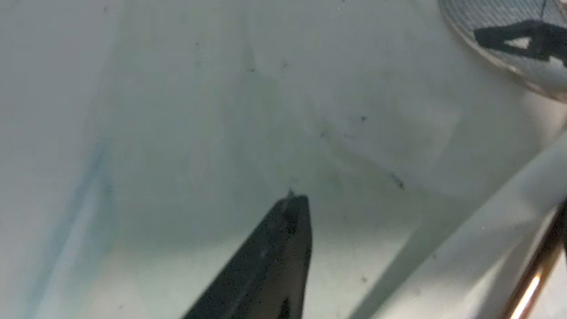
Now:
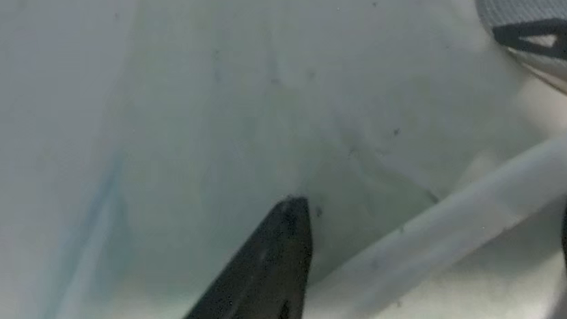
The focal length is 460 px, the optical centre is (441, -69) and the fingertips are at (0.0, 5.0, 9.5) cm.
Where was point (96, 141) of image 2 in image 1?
[85, 126]
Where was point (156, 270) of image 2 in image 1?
[139, 245]
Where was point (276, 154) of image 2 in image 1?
[252, 139]
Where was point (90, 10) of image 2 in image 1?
[79, 3]
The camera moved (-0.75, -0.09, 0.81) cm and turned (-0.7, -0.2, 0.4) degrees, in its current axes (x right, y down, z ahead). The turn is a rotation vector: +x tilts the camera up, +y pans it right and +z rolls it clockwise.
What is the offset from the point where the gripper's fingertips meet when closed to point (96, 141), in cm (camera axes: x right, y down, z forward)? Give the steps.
Match in image 1: (85, 126)
Lens distortion: small
With the camera's turn undone = (85, 126) rotated by (0.7, 0.2, -0.4) degrees = (91, 121)
Disparity in y = 121 - 141 = -20 px
Pixels from centre = 121 - (-69) = 190 px
Depth = (focal length * move down - pixels from centre * move ahead) / disparity = (460 * (-0.09) - 190 * 0.81) / (-20) = (-41.4 - 153.9) / (-20) = -195.3 / (-20) = 9.8 cm
Right of the camera: about -7.3 cm
Down from the camera: about 4.2 cm
Offset = (right, down, depth) - fingertips = (-7.3, 4.2, 9.8) - (0.0, 5.0, 9.5) = (-7.3, -0.8, 0.3) cm
Between the fingers? no
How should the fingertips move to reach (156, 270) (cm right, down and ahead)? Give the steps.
Match in image 1: (139, 245)
Lens distortion: small
With the camera's turn undone = (139, 245) rotated by (0.7, 0.2, -0.4) degrees = (146, 238)
Disparity in y = 238 - 270 = -32 px
Pixels from centre = 238 - (-69) = 307 px
Depth = (focal length * move down - pixels from centre * move ahead) / disparity = (460 * (-0.09) - 307 * 0.81) / (-32) = (-41.4 - 248.67) / (-32) = -290.07 / (-32) = 9.1 cm
Right of the camera: about -5.6 cm
Down from the camera: about 6.2 cm
Offset = (right, down, depth) - fingertips = (-5.6, 6.2, 9.1) - (0.0, 5.0, 9.5) = (-5.6, 1.2, -0.4) cm
Between the fingers? no
